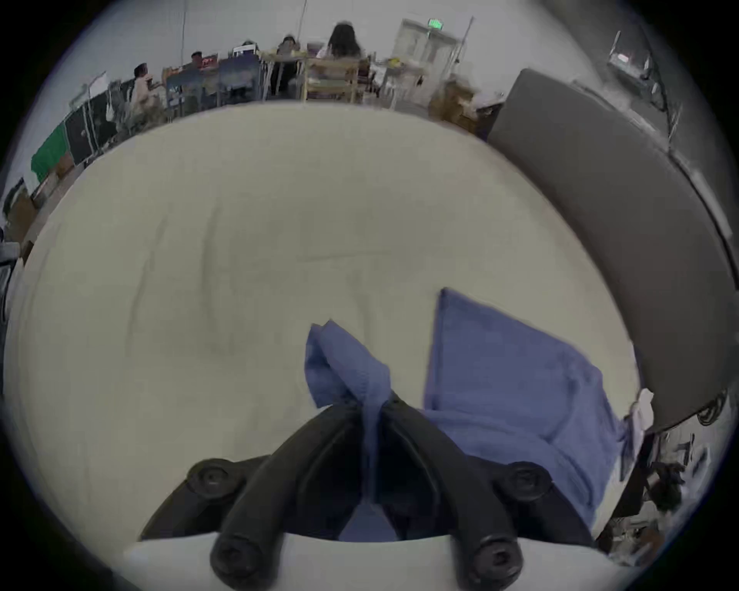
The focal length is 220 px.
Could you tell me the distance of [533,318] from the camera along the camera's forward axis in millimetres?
261

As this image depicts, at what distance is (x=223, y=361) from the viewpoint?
15.3cm

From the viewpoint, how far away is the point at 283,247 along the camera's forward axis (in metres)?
0.224

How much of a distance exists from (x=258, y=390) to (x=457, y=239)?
309 mm

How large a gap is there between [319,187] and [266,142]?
0.740ft

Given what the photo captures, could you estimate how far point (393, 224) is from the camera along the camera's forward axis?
11.08 inches

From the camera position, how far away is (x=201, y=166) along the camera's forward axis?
0.277m

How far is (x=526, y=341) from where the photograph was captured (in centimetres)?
20.4

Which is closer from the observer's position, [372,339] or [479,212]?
[372,339]

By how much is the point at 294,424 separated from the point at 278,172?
13.56 inches

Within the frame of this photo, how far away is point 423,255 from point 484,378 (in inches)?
6.30

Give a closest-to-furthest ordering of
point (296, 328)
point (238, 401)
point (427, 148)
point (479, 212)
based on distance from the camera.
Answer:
point (238, 401), point (296, 328), point (479, 212), point (427, 148)

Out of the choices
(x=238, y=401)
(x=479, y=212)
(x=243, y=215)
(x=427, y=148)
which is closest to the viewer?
(x=238, y=401)

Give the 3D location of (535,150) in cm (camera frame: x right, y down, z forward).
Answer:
(68.6, -60.6, 59.8)

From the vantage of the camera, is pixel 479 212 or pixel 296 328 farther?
pixel 479 212

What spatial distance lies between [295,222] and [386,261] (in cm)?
11.9

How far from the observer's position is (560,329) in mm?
268

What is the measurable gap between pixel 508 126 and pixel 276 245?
1.143 metres

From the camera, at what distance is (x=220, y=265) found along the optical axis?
195mm

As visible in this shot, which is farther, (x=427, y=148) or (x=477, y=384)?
(x=427, y=148)

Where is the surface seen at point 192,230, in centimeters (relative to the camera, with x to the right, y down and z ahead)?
(-22.2, -8.3, 20.7)

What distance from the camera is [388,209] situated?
11.71 inches

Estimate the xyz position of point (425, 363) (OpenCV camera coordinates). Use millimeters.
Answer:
(48, 57, 177)
